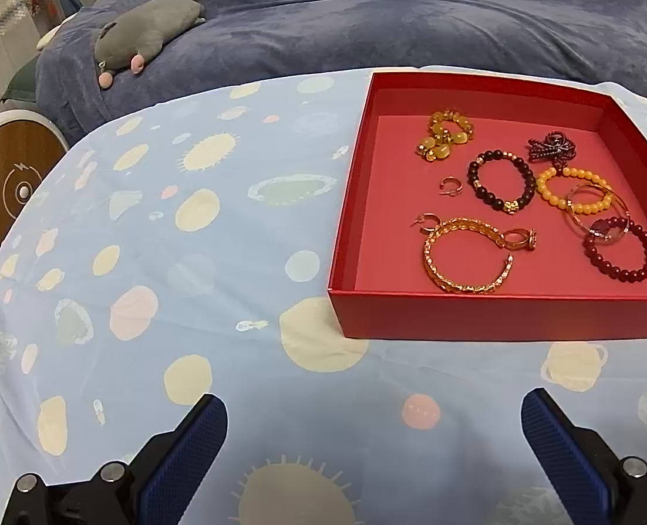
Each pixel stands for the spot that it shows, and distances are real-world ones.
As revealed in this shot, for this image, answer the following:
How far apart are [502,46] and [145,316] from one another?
87.4 centimetres

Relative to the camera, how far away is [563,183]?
0.798 ft

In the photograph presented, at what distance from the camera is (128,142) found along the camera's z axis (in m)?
0.44

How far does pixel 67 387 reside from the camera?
0.22 meters

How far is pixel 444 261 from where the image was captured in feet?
0.72

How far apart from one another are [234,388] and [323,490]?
77mm

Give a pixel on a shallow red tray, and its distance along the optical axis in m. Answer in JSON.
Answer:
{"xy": [522, 314], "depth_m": 0.152}

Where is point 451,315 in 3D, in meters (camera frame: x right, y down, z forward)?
(0.061, 0.025, 0.163)

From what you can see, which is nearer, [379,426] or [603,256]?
[379,426]

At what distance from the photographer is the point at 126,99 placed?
0.87 metres

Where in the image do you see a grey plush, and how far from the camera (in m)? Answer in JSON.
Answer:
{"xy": [147, 29], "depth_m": 0.829}

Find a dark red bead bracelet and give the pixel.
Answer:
(620, 253)

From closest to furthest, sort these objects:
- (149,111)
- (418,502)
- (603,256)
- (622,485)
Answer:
1. (622,485)
2. (418,502)
3. (603,256)
4. (149,111)

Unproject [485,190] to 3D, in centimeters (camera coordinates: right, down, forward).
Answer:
(11.8, -5.5, 24.4)

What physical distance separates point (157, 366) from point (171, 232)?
12.1 cm

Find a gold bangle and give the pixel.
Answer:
(465, 263)

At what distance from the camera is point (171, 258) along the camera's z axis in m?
0.27

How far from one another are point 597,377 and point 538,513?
0.276ft

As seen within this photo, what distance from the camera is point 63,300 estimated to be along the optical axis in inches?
10.79

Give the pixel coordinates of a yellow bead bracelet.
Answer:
[578, 192]

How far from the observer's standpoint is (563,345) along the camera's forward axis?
0.17 m

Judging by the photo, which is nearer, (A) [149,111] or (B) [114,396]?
(B) [114,396]
